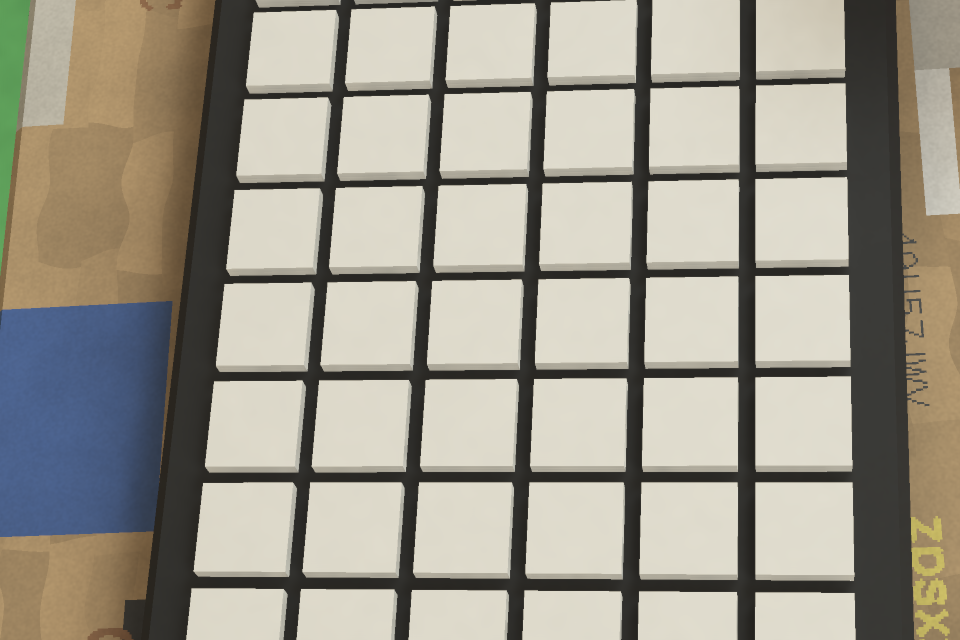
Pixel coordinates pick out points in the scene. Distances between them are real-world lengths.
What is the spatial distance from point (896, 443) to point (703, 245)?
0.049 meters

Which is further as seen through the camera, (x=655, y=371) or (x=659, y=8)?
(x=659, y=8)

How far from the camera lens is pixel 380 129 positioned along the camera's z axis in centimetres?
40.7

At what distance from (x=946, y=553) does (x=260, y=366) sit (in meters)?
0.123

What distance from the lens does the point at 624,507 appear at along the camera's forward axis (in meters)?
0.373

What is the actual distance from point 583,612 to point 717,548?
25 millimetres

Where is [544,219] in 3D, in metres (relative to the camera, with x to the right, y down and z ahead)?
(0.012, -0.018, 0.395)

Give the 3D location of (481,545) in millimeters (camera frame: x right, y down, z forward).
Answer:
(0, 38, 371)

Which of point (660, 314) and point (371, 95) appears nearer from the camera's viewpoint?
point (660, 314)

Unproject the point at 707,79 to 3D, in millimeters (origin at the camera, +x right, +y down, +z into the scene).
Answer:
(42, -44, 404)

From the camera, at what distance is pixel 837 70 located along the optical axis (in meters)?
0.399

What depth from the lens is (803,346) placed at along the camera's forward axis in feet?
1.239

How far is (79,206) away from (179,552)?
0.271 ft

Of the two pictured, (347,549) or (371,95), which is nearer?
(347,549)

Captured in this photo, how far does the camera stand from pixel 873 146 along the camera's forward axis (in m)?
0.395

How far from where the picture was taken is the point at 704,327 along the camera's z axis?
382mm

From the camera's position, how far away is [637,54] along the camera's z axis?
16.11 inches

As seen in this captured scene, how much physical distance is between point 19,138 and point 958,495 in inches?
7.66

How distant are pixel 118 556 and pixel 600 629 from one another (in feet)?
0.303

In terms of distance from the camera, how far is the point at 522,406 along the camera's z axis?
15.11 inches

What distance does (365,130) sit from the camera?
0.407m
